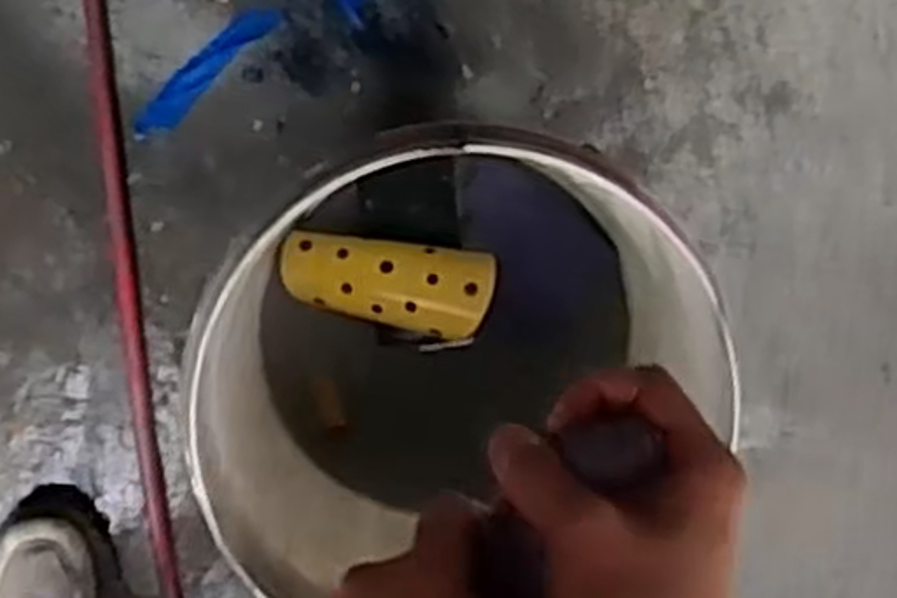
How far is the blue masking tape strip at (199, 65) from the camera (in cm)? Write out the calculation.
Edge pixels: (138, 136), (269, 9)
Real span ≈ 14.7 cm
Apparent span = √((269 - 138)² + (136 - 9)²) = 182 px
Focal length ≈ 1230 px
Depth = focal length · real span / apparent span = 1230 · 14.7 / 182 = 99.3 cm
